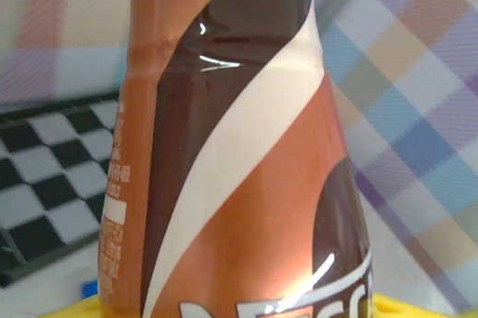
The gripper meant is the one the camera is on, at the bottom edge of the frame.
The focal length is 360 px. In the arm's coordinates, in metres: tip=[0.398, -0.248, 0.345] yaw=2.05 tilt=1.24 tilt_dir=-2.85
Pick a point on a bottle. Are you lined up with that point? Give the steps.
Bottle: pixel (237, 280)
Spot straight below the gripper: (241, 310)
Offset right in the image ≈ -0.020 m
Offset up in the image ≈ -0.012 m (measured in the arm's xy plane; from this camera angle, the point appears above the landing spot)
Image right, in the arm's axes = (cos(yaw), sin(yaw)) = (cos(2.05), sin(2.05)) = (-0.461, 0.887)
Image up, in the arm's axes = (-sin(yaw), cos(yaw)) = (-0.887, -0.461)
Move = offset right * image right + offset up * image up = -0.020 * (-0.461, 0.887) + (-0.012) * (-0.887, -0.461) = (0.020, -0.012) m
Target = tip + move = (0.398, -0.248) + (0.020, -0.012) = (0.418, -0.260) m
Length of the move = sqrt(0.020^2 + (-0.012)^2) = 0.023 m
Lined up (within 0.02 m)? 0.023 >= 0.02, so no
